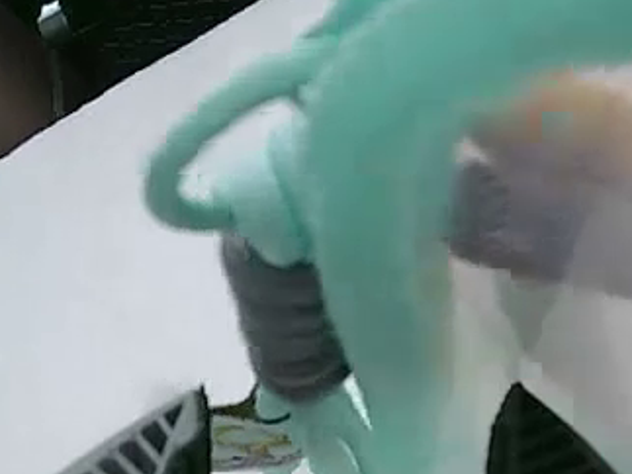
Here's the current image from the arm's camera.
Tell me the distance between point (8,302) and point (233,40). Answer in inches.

about 6.8 inches

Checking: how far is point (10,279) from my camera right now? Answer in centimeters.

about 44.1 centimeters

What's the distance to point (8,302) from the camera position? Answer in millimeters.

about 432 millimeters

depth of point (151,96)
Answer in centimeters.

about 45.9 centimeters

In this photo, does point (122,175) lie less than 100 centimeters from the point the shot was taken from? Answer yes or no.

yes

